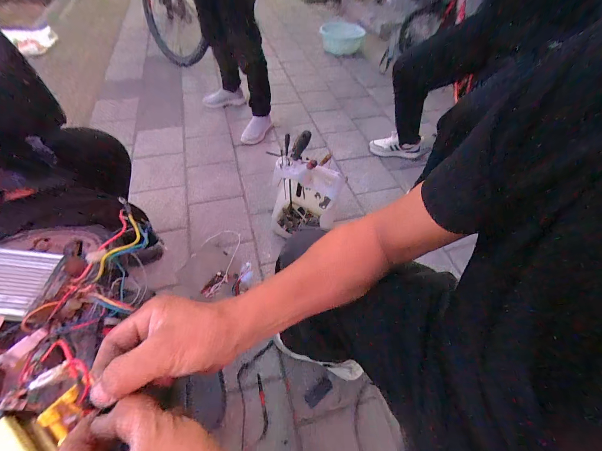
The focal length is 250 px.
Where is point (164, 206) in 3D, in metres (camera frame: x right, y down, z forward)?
(-0.612, -0.084, 1.139)

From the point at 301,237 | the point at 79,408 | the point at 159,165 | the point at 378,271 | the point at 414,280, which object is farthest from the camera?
the point at 159,165

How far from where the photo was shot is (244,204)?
115.7 centimetres

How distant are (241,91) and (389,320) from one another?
2195 millimetres

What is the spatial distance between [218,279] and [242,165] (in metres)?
0.661

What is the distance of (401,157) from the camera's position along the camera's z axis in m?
1.551

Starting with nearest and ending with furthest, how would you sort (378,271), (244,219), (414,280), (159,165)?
1. (378,271)
2. (414,280)
3. (244,219)
4. (159,165)

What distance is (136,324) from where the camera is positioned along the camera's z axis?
23.4 centimetres

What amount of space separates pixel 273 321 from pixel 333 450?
59.5cm

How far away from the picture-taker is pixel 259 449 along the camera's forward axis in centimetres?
62.8

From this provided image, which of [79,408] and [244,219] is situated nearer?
[79,408]

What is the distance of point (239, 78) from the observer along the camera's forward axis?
189.1 centimetres

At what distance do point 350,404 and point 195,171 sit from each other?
113.8 cm

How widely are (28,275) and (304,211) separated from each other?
0.883 m

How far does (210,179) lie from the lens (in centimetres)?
124.7

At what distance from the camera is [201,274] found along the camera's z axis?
901mm

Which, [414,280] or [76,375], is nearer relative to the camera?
[76,375]

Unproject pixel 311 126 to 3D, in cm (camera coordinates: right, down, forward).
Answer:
(7.9, -77.2, 198.2)

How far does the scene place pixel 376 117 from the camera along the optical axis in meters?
2.428

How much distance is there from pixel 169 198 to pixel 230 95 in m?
1.342

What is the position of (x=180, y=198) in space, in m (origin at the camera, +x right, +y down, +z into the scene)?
(-0.550, -0.125, 1.167)

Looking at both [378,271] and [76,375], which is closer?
[76,375]

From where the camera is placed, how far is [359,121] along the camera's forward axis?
214.7 centimetres
